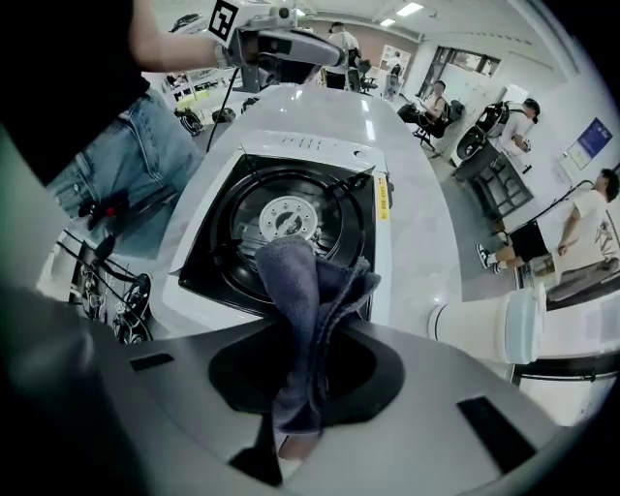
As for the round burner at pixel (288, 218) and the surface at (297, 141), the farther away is the surface at (297, 141).
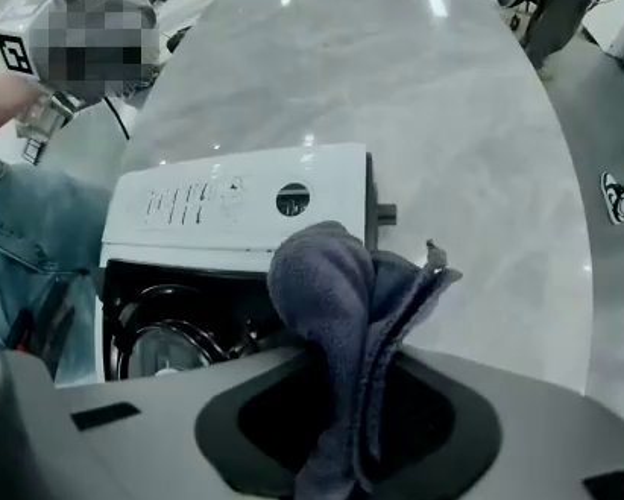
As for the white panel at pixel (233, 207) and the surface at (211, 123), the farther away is the surface at (211, 123).
